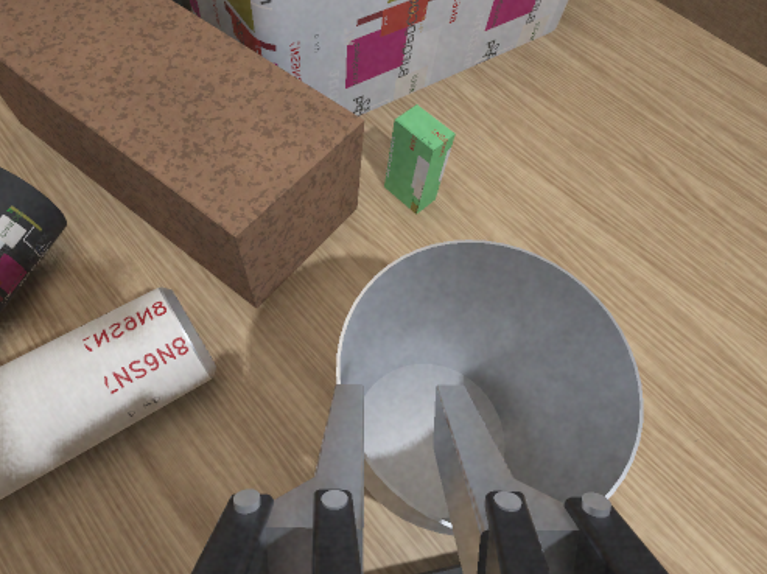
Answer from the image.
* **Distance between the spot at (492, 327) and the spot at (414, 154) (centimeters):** 11.5
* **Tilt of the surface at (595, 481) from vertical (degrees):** 1
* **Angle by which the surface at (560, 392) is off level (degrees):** 86
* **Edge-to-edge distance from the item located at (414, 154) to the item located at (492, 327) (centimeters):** 9.4
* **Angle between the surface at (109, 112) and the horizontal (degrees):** 0
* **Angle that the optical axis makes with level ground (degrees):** 62
